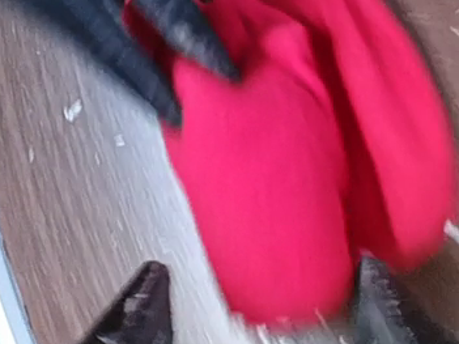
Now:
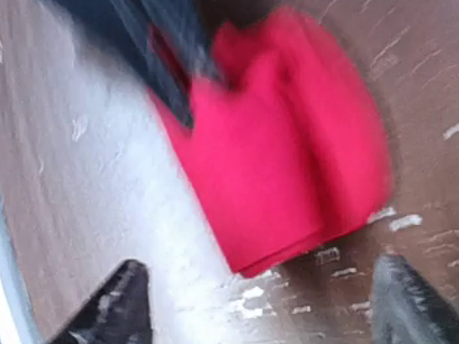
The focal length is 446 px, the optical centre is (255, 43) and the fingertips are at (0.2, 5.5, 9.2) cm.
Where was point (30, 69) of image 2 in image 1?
[16, 37]
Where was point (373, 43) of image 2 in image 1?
[440, 6]
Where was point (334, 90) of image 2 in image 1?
[382, 71]
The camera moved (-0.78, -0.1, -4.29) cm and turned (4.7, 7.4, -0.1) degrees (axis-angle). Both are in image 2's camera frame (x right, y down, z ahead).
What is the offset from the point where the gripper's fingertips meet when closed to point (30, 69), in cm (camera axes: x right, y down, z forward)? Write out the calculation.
In image 1: (16, 37)
Lens distortion: significant, but it mostly cancels in the depth
With the camera's turn undone = (16, 37) rotated by (-4.7, -7.4, 0.1) degrees = (-65, 74)
Disparity in x = -65 − 30 = -95 px
Pixels from centre = -65 − 255 = -320 px
Depth = (focal length × move right − pixels from centre × move ahead) ÷ disparity = (446 × (-0.78) − (-320) × (-4.29)) ÷ (-95) = (-347.88 − 1372.8) ÷ (-95) = -1720.68 ÷ (-95) = 18.1 cm
Right of the camera ≈ -10.0 cm
Down from the camera ≈ 1.2 cm
Offset = (right, down, depth) − fingertips = (-10.0, 1.2, 18.1) − (0.2, 5.5, 9.2) = (-10.2, -4.3, 8.9) cm
Would the fingertips close on that exact spot? no
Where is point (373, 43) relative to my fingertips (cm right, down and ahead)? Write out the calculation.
In image 1: (440, 6)
Lens distortion: too large to triangulate
Depth ≈ 16.7 cm
Right of the camera = (x − centre x) × depth ÷ focal length = (373 − 255) × 16.7 ÷ 446 = 4.4 cm
Down from the camera = (y − centre y) × depth ÷ focal length = (43 − 43) × 16.7 ÷ 446 = 0.0 cm
Offset = (right, down, depth) − fingertips = (4.4, 0.0, 16.7) − (0.2, 5.5, 9.2) = (4.2, -5.5, 7.5) cm
Would the fingertips close on that exact spot? no
